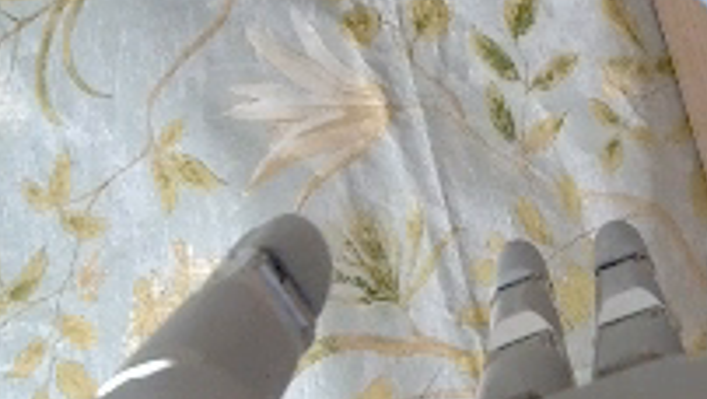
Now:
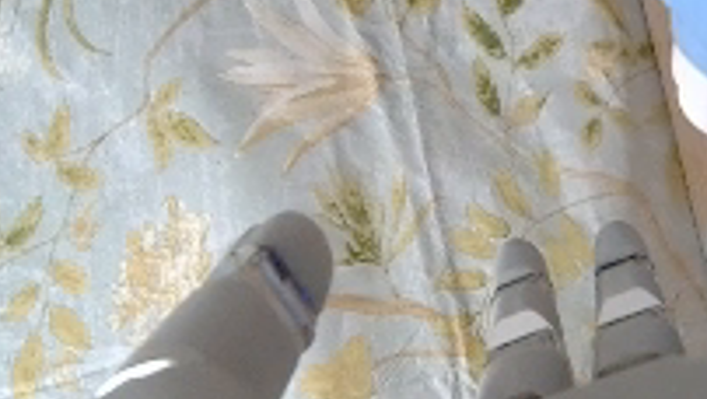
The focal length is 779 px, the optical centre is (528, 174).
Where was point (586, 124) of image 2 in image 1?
[605, 144]
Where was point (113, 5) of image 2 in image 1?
[113, 46]
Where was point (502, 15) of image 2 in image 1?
[513, 37]
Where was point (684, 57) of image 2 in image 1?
out of view
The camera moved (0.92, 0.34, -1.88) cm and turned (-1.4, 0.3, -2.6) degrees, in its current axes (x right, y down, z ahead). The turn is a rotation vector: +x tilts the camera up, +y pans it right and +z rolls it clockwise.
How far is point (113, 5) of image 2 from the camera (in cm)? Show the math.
Match in image 1: (113, 46)
Lens distortion: small, but non-square pixels can throw off triangulation
Depth: about 51.2 cm
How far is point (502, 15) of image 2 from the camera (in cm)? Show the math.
Match in image 1: (513, 37)
Lens distortion: small, but non-square pixels can throw off triangulation
Depth: about 51.2 cm
